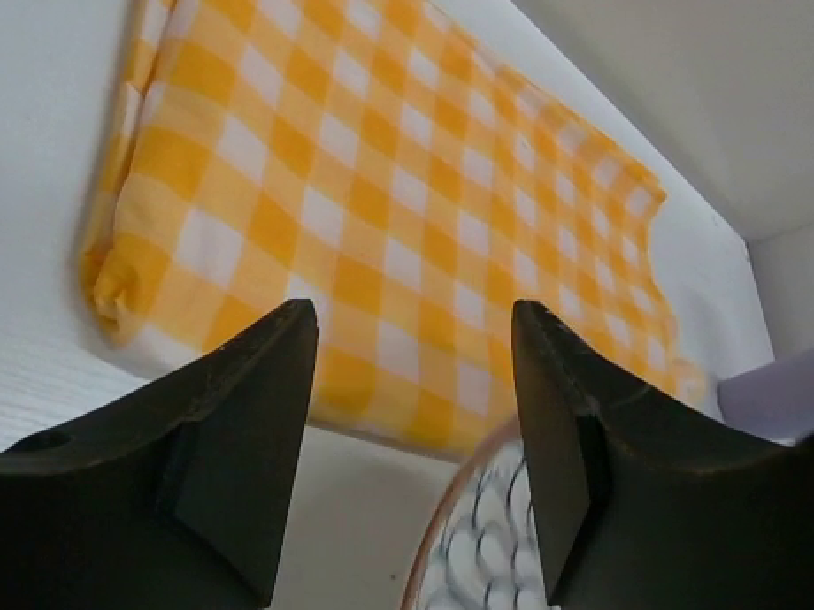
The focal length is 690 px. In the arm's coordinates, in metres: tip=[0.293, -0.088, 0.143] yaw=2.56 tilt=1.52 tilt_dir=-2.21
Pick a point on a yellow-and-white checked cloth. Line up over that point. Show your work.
Yellow-and-white checked cloth: at (322, 145)
Going straight down, the gripper lands at: (128, 452)
Gap right in the image ≈ 0.051 m
Gap up in the image ≈ 0.161 m
Image right, in the arm's axes = (cos(yaw), sin(yaw)) = (cos(2.56), sin(2.56)) = (-0.836, 0.549)
Image up, in the arm's axes = (-sin(yaw), cos(yaw)) = (-0.549, -0.836)
Move = gap right × image right + gap up × image up = 0.051 × (-0.836, 0.549) + 0.161 × (-0.549, -0.836) = (-0.131, -0.107) m
Goal = tip + move = (0.293, -0.088) + (-0.131, -0.107) = (0.162, -0.195) m
Distance to move = √((-0.131)² + (-0.107)²) = 0.169 m
Already lined up (within 0.02 m)? 0.169 ≥ 0.02, so no
